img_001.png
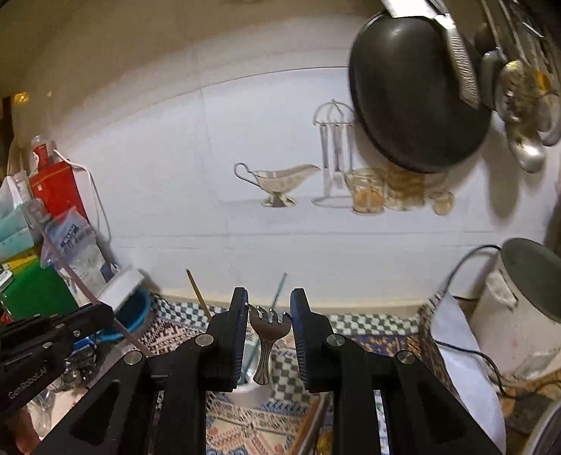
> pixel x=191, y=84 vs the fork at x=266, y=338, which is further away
The more distant is pixel x=191, y=84.
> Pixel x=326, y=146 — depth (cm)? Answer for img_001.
Approximately 32.3 centimetres.
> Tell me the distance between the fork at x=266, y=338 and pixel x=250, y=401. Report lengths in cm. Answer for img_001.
Approximately 27.1 centimetres.
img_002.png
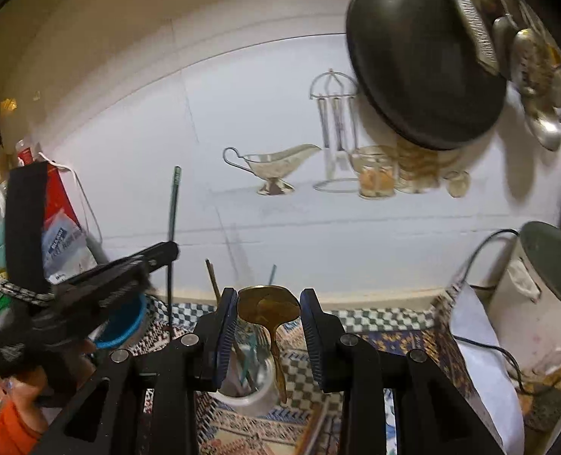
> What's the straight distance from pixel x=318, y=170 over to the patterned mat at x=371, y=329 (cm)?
About 29.2 centimetres apart.
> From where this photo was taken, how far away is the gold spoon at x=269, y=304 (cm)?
Roughly 11.7 centimetres.
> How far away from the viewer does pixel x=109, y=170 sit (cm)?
34.7 centimetres.
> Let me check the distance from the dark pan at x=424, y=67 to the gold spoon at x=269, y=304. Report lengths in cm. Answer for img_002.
Estimated: 24.8 centimetres.
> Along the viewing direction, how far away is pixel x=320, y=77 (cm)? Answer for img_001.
Approximately 27.6 centimetres.
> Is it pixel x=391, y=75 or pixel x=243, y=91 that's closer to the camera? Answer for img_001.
pixel x=391, y=75
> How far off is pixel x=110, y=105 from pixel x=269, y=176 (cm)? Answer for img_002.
roughly 30.9 centimetres
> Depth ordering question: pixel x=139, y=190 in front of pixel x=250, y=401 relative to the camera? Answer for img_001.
No
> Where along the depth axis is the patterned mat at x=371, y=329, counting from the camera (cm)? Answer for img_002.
Approximately 37.5 centimetres.
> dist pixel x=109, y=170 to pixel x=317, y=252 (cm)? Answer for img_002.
Looks like 41.1 centimetres.
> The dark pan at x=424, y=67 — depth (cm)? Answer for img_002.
15.4 centimetres from the camera.
